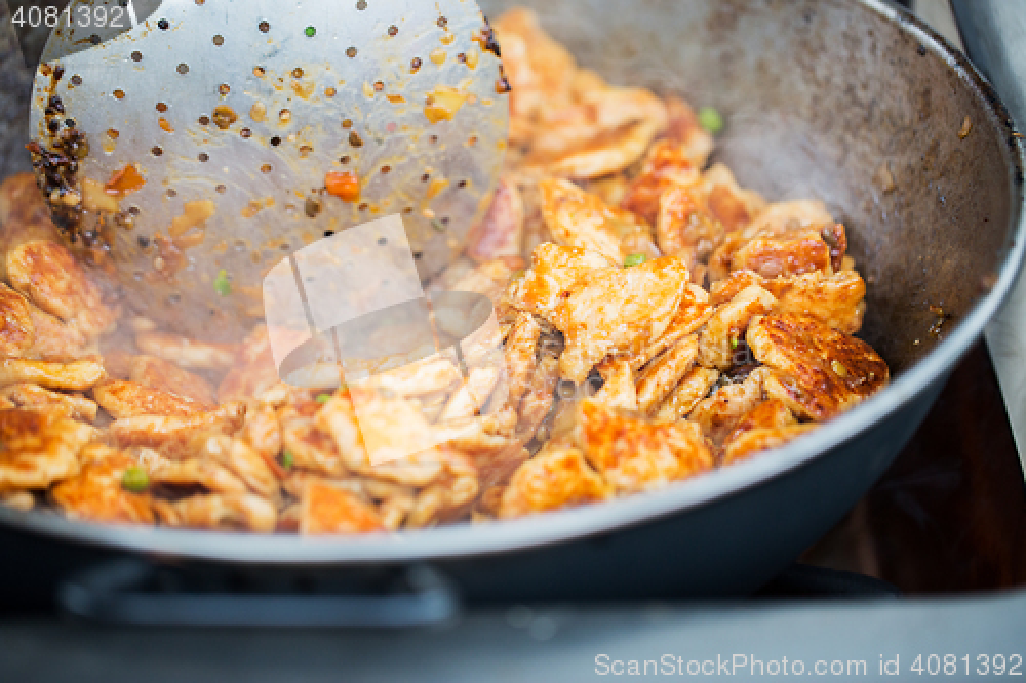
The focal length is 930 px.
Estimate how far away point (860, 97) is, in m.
0.406
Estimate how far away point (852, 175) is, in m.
0.413
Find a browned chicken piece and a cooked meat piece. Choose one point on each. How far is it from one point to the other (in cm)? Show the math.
Browned chicken piece: pixel (807, 296), depth ≈ 37.4 cm
Cooked meat piece: pixel (815, 366), depth ≈ 34.1 cm
Gap in the image plane ≈ 2.8 cm
Depth gap = 37.4 − 34.1 = 3.3 cm
Straight-line distance = √(gap in the image plane² + depth gap²) = √(2.8² + 3.3²) = 4.3 cm
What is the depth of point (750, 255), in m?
0.390
